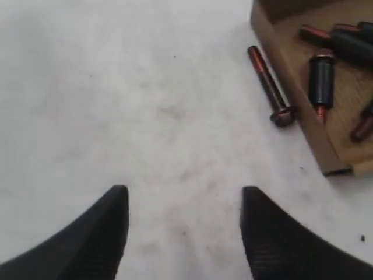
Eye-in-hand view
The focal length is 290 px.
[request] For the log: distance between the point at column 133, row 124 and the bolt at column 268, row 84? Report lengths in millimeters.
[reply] The distance is about 114 millimeters.
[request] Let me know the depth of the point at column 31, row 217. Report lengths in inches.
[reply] The point at column 31, row 217 sits about 8.4 inches away.
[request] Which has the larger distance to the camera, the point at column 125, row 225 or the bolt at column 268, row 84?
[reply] I'd go with the bolt at column 268, row 84.
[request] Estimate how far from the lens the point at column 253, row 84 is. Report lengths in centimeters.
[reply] Estimated at 24.0 centimeters.
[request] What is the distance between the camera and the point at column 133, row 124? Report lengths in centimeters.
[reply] Around 23.3 centimeters.
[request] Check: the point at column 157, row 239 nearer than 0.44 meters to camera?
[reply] yes
